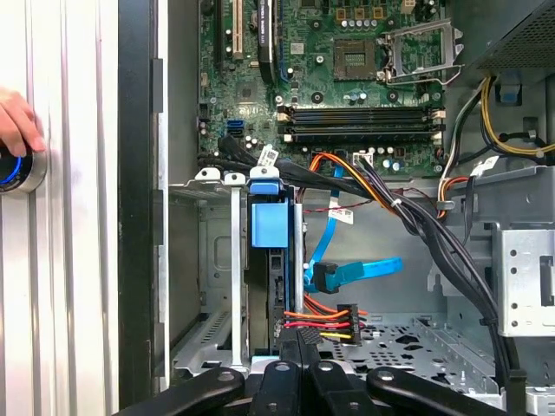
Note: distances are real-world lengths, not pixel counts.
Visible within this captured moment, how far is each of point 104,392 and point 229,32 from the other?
15.80 inches

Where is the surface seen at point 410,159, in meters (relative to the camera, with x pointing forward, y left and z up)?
(0.340, -0.134, 0.053)

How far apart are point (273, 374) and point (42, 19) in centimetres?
46.0

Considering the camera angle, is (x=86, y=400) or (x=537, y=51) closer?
(x=537, y=51)

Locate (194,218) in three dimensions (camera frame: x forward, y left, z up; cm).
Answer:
(34.3, 8.1, -0.7)

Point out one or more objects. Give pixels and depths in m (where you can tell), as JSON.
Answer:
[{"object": "loose power plug", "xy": [321, 323]}, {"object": "disk", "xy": [266, 260], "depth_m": 0.209}]

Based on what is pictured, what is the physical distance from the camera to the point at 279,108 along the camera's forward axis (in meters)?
0.326

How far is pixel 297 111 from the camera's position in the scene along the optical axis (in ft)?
1.105

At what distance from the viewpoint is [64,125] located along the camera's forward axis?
14.80 inches

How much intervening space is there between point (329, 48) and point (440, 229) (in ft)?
0.682

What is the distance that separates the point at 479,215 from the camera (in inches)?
10.82

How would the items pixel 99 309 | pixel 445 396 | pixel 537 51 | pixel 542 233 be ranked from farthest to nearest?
pixel 99 309 > pixel 537 51 > pixel 542 233 > pixel 445 396

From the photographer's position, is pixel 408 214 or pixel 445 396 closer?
pixel 445 396

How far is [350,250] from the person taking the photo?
1.175 feet

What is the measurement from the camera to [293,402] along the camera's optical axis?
0.091 metres

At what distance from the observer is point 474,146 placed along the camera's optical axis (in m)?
0.346

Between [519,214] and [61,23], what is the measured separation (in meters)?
0.479

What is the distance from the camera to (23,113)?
1.144ft
